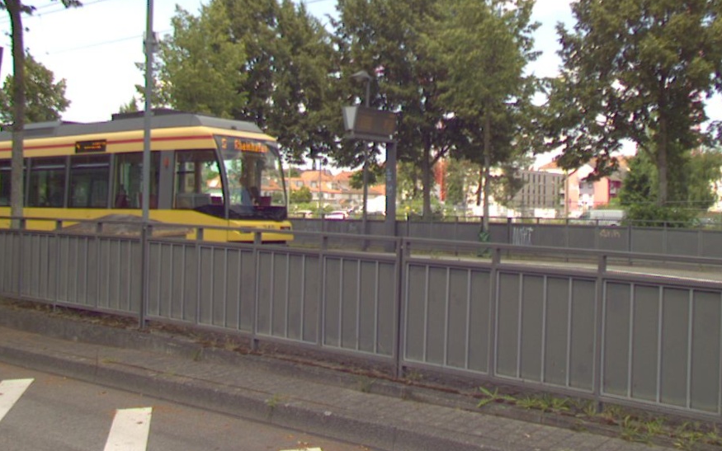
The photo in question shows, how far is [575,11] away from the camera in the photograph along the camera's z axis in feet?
92.2

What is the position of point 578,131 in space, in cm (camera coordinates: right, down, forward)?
(800, -338, 3023)

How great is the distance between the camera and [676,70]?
87.7 ft

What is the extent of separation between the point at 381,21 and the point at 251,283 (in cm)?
2624

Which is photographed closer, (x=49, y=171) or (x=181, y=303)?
(x=181, y=303)

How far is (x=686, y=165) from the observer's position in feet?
99.4

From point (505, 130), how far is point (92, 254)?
28.1 metres

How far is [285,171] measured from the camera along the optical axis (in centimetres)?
1818

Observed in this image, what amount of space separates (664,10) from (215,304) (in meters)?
23.4

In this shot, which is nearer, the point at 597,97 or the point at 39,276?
the point at 39,276

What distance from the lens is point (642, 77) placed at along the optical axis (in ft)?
87.7

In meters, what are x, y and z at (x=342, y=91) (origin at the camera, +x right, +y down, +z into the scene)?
(-0.74, -5.30, 33.10)

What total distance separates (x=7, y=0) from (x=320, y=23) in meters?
31.0

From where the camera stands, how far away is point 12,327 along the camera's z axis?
8435mm

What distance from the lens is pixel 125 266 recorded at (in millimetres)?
7522

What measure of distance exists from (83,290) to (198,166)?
1270 cm

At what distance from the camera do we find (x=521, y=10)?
18299 mm

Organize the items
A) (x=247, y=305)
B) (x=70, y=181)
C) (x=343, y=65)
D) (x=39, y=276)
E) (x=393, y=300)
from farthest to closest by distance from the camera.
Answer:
(x=343, y=65) → (x=70, y=181) → (x=39, y=276) → (x=247, y=305) → (x=393, y=300)

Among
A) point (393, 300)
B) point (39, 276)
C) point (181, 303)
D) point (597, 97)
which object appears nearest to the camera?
point (393, 300)

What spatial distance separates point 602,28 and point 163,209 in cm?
1587

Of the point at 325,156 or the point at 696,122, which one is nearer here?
the point at 696,122

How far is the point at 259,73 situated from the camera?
37.0 meters

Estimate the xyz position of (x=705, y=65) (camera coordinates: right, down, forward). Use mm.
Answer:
(10648, -4812, 25307)
